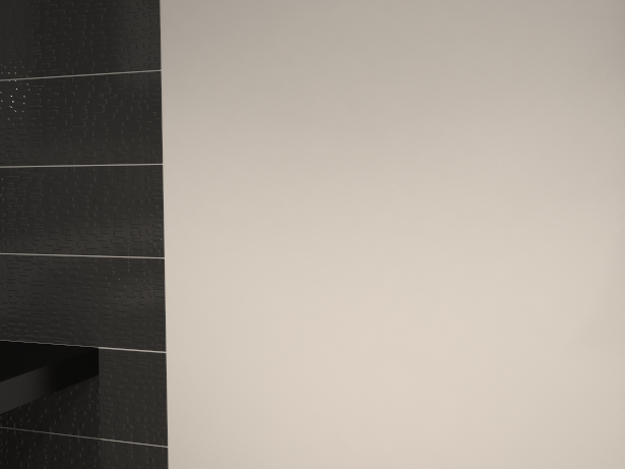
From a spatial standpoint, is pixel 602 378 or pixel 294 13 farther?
pixel 294 13

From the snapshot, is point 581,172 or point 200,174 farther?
point 200,174

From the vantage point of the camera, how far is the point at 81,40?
2734 millimetres

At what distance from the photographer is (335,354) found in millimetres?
2531

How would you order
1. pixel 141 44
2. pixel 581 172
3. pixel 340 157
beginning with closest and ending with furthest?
pixel 581 172
pixel 340 157
pixel 141 44

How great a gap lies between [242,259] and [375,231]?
41 centimetres

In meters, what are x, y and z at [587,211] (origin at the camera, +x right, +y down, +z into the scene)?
(0.68, -0.06, 2.26)

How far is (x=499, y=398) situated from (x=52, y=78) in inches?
64.3

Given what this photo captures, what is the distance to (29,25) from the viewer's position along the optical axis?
2.80 meters

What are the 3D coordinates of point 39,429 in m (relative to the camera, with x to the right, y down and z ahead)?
(-0.87, 0.61, 2.90)

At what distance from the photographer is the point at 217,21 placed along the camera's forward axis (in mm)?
2569

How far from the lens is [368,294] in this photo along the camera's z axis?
8.14 ft

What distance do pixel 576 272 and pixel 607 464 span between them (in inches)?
18.7

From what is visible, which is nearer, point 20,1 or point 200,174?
point 200,174

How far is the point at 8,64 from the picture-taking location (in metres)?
2.84

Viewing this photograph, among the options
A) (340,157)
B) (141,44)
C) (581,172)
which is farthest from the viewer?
(141,44)

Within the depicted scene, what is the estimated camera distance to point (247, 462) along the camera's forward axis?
2655mm

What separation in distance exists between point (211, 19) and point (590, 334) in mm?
1343

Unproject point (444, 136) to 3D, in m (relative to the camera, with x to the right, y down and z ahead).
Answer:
(0.35, -0.26, 2.37)

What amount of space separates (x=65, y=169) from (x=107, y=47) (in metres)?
0.40

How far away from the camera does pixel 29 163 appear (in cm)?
284

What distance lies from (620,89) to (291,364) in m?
1.15

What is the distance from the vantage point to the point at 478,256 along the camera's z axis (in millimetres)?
2367
